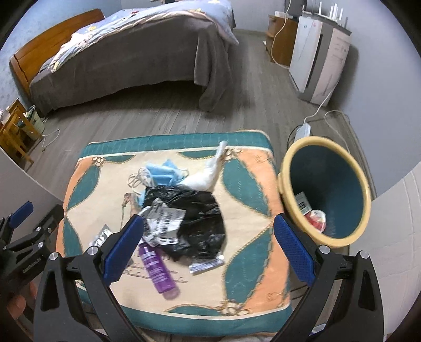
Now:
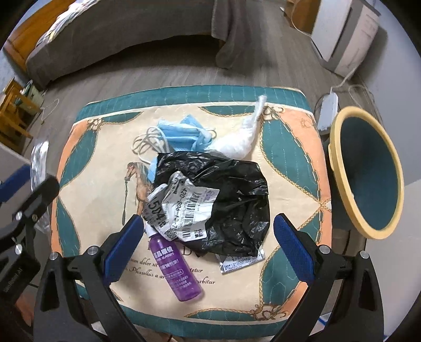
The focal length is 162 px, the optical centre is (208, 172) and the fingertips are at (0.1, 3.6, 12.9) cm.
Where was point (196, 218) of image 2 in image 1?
[169, 228]
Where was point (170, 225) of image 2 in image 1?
[152, 234]
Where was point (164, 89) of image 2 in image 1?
[151, 137]
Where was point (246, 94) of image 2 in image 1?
[212, 140]
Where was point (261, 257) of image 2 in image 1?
[220, 261]
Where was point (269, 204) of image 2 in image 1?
[223, 221]
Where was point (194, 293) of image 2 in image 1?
[170, 289]
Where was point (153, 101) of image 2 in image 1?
[143, 146]
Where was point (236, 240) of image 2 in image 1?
[199, 246]
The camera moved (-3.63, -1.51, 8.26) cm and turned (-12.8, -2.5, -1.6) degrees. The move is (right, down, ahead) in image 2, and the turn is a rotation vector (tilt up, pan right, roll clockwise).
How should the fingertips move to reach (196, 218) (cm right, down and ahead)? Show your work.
Same point in image 1: (169, 228)
Lens distortion: too large to triangulate
Depth by eye ≈ 15.4 cm
Right of the camera = (x - centre x) · depth / focal length = (196 - 208) · 15.4 / 162 = -1.1 cm
Down from the camera = (y - centre y) · depth / focal length = (218 - 172) · 15.4 / 162 = 4.4 cm
From the fingertips = (right, down, depth) - fingertips = (-1.1, 4.4, 15.4) - (0.1, 3.6, 12.9) = (-1.2, 0.8, 2.5) cm
Between the fingers? no
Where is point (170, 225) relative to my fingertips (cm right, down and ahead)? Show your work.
Same point in image 1: (152, 234)
Lens distortion: too large to triangulate
Depth by eye ≈ 14.8 cm
Right of the camera ≈ -3.6 cm
Down from the camera ≈ 5.2 cm
From the fingertips = (right, down, depth) - fingertips = (-3.6, 5.2, 14.8) - (0.1, 3.6, 12.9) = (-3.7, 1.6, 1.9) cm
Between the fingers? no
